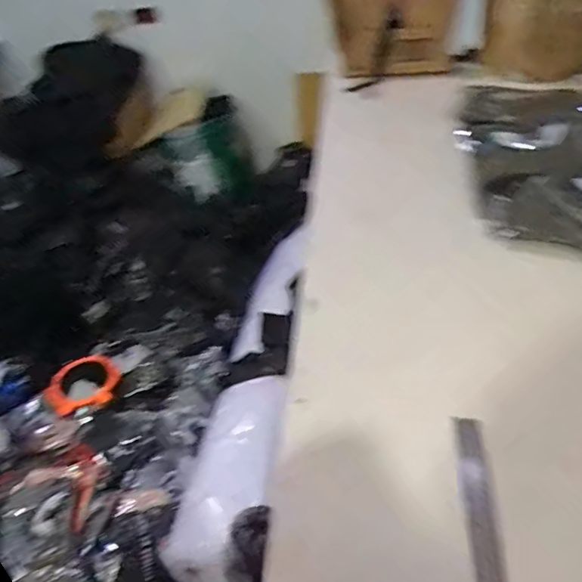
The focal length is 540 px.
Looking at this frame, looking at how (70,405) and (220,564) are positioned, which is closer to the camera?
(220,564)

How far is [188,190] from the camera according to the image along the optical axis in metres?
2.076

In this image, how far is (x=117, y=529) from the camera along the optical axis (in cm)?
126.3

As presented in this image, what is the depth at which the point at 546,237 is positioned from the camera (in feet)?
2.649

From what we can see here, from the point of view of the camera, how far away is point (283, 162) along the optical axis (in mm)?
2083

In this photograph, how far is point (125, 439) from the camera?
1.458 meters

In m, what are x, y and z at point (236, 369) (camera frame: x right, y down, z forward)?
(-0.159, 0.230, 1.567)

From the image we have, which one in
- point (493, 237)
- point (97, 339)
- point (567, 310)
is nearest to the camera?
point (567, 310)

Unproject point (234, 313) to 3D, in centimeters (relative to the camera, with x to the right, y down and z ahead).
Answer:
(-18.4, 7.3, 176.3)

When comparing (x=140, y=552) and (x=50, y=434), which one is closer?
(x=140, y=552)

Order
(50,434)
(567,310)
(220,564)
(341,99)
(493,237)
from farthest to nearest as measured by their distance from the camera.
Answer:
1. (50,434)
2. (341,99)
3. (220,564)
4. (493,237)
5. (567,310)

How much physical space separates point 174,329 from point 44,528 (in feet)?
2.353

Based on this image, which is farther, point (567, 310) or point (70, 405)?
point (70, 405)

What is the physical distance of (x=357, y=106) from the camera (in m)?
1.330

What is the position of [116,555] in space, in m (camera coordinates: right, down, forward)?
(-0.390, 0.594, 1.206)

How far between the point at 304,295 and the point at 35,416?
908 mm

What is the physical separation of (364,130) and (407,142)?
0.121m

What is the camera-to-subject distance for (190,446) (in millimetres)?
1499

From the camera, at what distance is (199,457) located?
4.660 ft

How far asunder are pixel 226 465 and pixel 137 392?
0.455 m

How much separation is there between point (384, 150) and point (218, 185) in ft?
2.671

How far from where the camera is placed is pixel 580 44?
1164 millimetres

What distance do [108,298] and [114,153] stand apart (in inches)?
23.07
